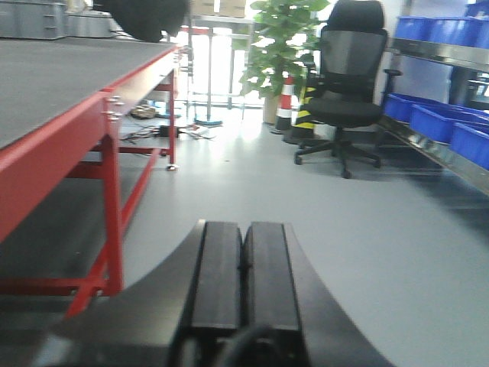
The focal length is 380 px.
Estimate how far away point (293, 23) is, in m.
3.23
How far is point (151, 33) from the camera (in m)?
2.46
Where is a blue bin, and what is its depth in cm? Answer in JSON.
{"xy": [448, 30], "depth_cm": 209.4}
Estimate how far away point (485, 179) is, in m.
1.75
